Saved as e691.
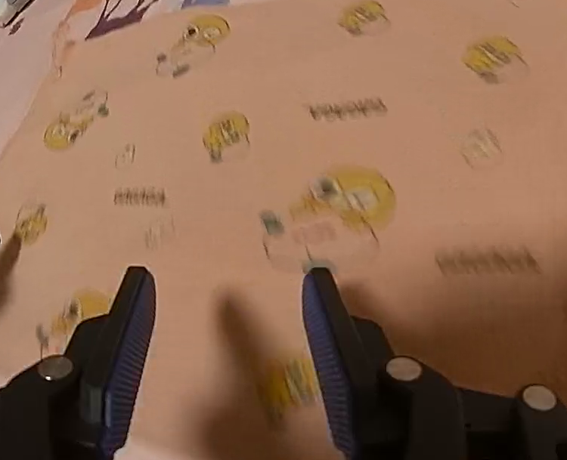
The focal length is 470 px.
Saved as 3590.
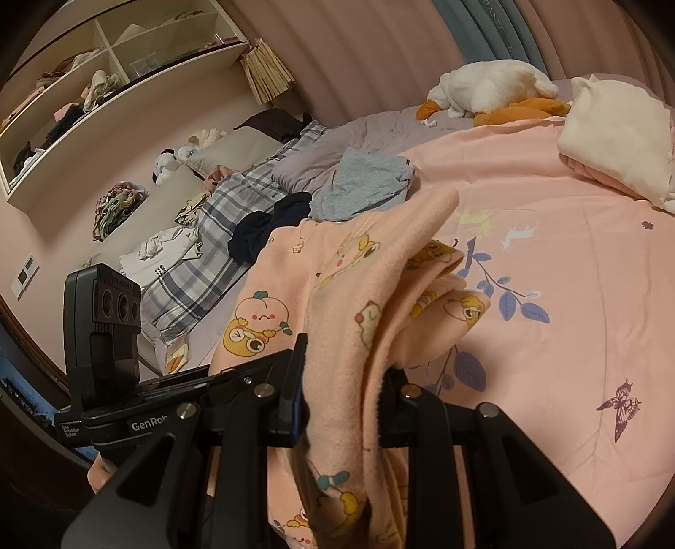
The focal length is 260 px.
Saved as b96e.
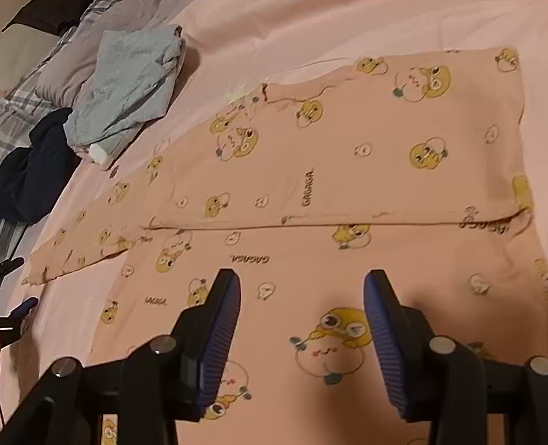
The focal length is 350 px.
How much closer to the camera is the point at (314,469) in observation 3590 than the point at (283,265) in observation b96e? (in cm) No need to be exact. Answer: 15
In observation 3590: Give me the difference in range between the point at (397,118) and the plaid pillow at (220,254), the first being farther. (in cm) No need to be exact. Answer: 28
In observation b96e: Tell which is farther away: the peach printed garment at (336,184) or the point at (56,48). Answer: point at (56,48)
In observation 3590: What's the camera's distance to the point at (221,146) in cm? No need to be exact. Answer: 106
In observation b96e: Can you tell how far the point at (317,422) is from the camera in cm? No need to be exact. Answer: 15
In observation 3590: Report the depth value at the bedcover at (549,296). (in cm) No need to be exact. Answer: 23
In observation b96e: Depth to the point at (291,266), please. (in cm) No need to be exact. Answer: 21
